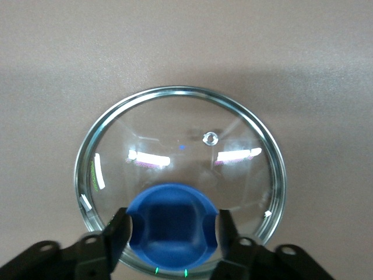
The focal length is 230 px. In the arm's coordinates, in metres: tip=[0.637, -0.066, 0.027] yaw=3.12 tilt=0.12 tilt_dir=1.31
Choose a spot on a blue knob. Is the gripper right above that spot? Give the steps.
Blue knob: pixel (171, 232)
Spot straight below the gripper: (174, 228)
Gap right in the picture ≈ 0.001 m
Gap up in the picture ≈ 0.010 m
Picture right, in the arm's axes = (cos(yaw), sin(yaw)) = (cos(3.12), sin(3.12)) = (-1.000, 0.022)
Picture up, in the arm's axes = (-sin(yaw), cos(yaw)) = (-0.022, -1.000)
Move = gap right · picture right + gap up · picture up = 0.001 · (-1.000, 0.022) + 0.010 · (-0.022, -1.000) = (-0.001, -0.010) m
Goal = tip + move = (0.637, -0.066) + (-0.001, -0.010) = (0.636, -0.076) m
Length of the move = √((-0.001)² + (-0.010)²) = 0.010 m
Lined up (within 0.02 m)? 0.010 < 0.02, so yes
